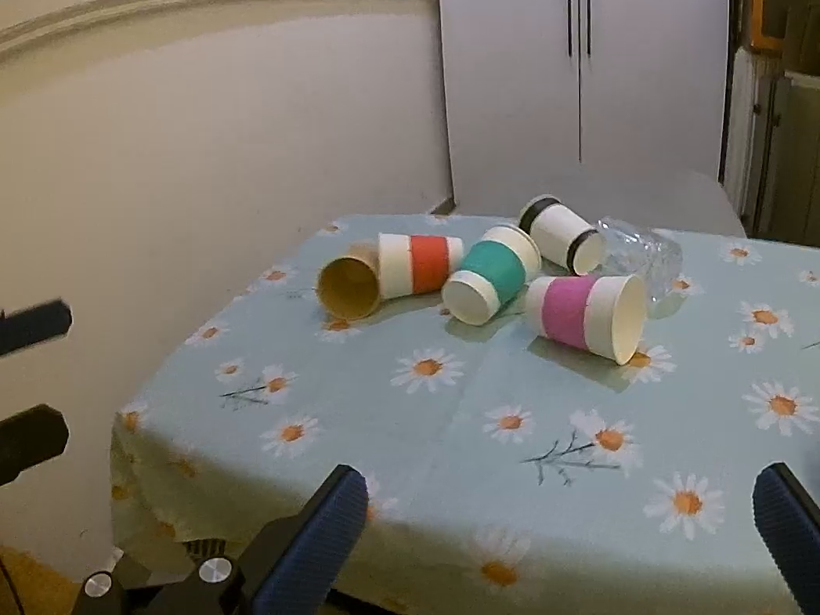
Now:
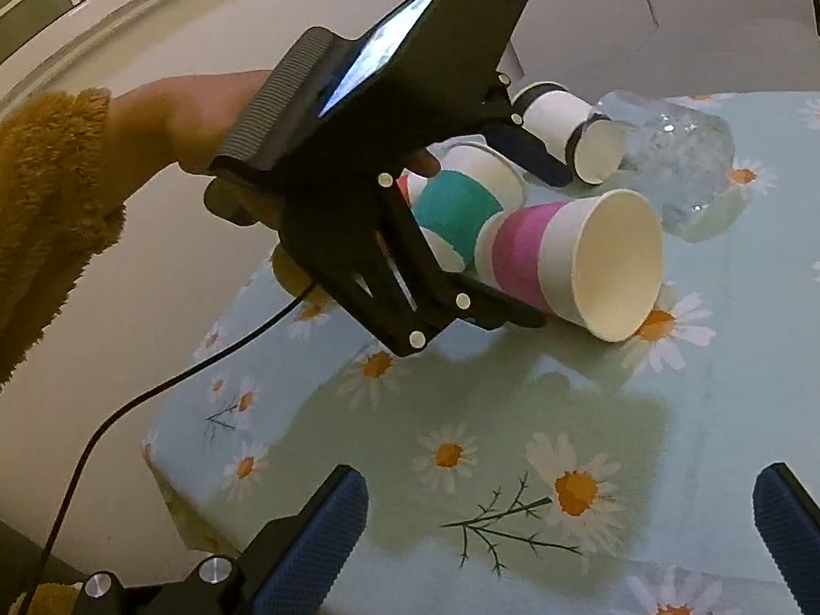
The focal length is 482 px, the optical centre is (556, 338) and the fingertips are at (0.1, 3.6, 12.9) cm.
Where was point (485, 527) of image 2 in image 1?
[553, 460]
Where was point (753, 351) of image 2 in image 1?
[699, 376]
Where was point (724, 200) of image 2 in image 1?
[671, 297]
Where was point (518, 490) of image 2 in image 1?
[571, 439]
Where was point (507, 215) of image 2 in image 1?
[552, 278]
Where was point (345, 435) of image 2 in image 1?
[410, 411]
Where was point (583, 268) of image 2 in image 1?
[619, 315]
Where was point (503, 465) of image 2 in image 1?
[556, 427]
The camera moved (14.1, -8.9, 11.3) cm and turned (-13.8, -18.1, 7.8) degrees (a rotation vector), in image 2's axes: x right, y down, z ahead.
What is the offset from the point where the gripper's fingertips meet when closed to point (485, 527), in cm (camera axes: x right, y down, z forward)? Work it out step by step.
Same point in image 1: (553, 460)
Lens distortion: small
With the camera's turn undone = (553, 460) rotated by (13.8, 18.1, -7.8) degrees = (717, 333)
Shift in x = 717 − 485 = 232 px
Pixels from centre = 717 − 556 = 161 px
Depth = (focal length × move right − pixels from centre × move ahead) ÷ shift = (482 × 14.1 − 161 × 11.3) ÷ 232 = (6796.2 − 1819.3) ÷ 232 = 4976.9 ÷ 232 = 21.5 cm
Right of the camera ≈ -3.4 cm
Down from the camera ≈ 9.0 cm
From the fingertips = (right, down, depth) − fingertips = (-3.4, 9.0, 21.5) − (0.1, 3.6, 12.9) = (-3.5, 5.4, 8.6) cm
Would closing now pinch that exact spot? no
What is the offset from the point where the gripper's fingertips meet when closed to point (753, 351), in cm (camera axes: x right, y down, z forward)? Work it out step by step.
Same point in image 1: (699, 376)
Lens distortion: small
With the camera's turn undone = (699, 376) rotated by (13.8, 18.1, -7.8) degrees = (889, 220)
Shift in x = 889 − 753 = 136 px
Pixels from centre = 889 − 556 = 333 px
Depth = (focal length × move right − pixels from centre × move ahead) ÷ shift = (482 × 14.1 − 333 × 11.3) ÷ 136 = (6796.2 − 3762.9) ÷ 136 = 3033.3 ÷ 136 = 22.3 cm
Right of the camera ≈ 9.7 cm
Down from the camera ≈ 0.6 cm
From the fingertips = (right, down, depth) − fingertips = (9.7, 0.6, 22.3) − (0.1, 3.6, 12.9) = (9.6, -3.0, 9.4) cm
Would closing now pinch that exact spot? no
